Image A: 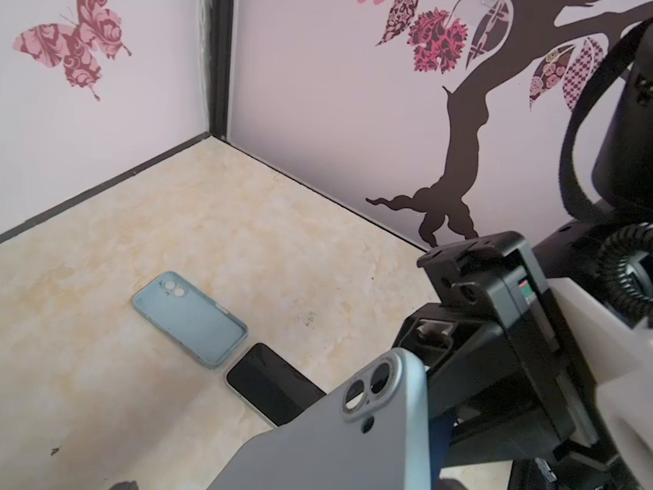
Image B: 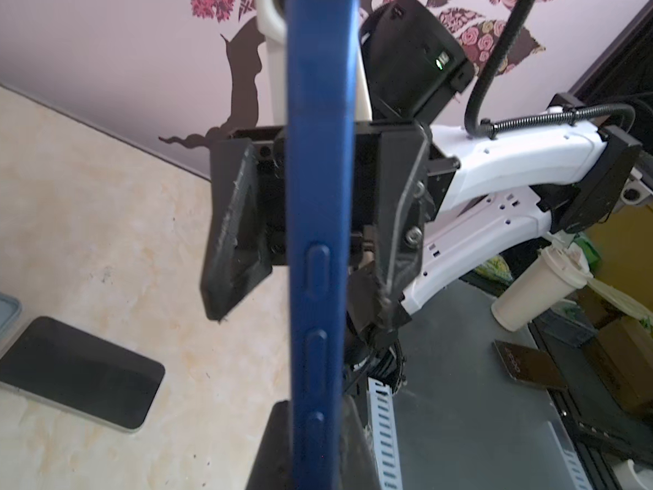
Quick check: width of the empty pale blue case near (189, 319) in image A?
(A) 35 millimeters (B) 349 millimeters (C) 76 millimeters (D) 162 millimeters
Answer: C
